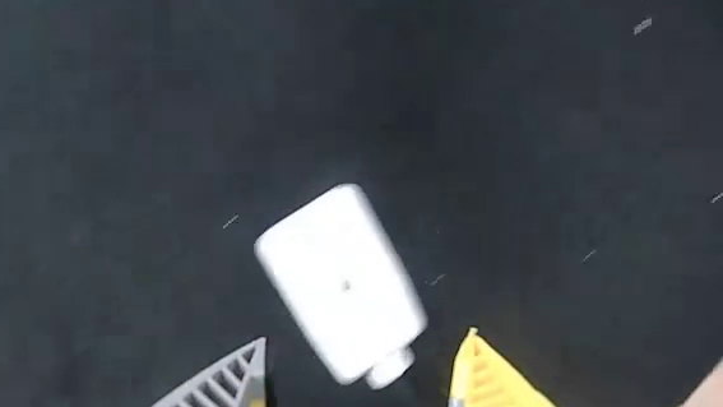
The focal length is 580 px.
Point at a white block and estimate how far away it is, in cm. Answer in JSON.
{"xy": [341, 280], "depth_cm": 18.1}
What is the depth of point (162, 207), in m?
0.187
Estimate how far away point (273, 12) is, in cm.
19.4
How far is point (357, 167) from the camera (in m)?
0.190
